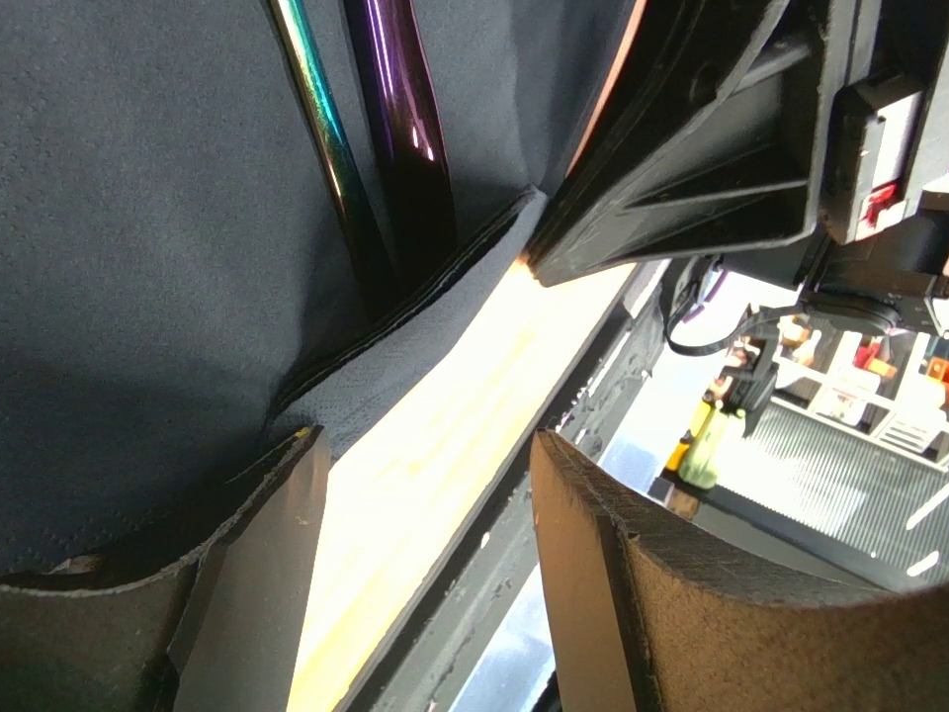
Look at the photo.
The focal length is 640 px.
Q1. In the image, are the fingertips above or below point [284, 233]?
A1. Below.

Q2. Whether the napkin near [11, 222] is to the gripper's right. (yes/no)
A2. No.

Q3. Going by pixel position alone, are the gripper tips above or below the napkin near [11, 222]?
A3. Below.

